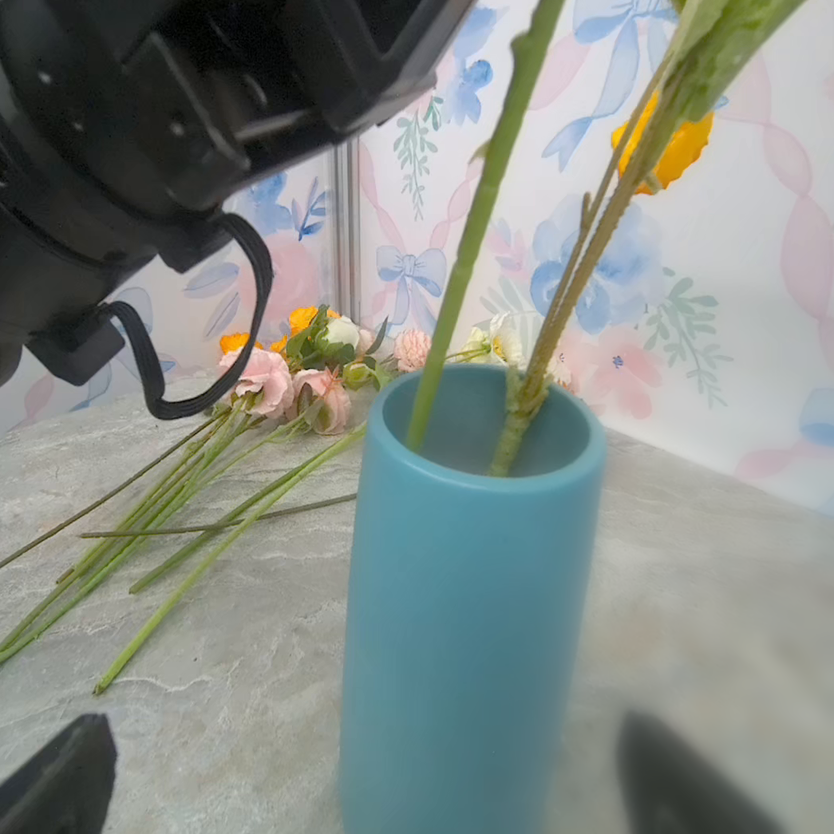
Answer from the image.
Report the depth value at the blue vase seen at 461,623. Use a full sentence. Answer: The z-distance from the camera to the blue vase seen at 461,623 is 0.16 m.
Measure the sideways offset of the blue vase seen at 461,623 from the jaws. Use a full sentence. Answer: The lateral offset of the blue vase seen at 461,623 from the gripper fingertips is 0.03 m right.
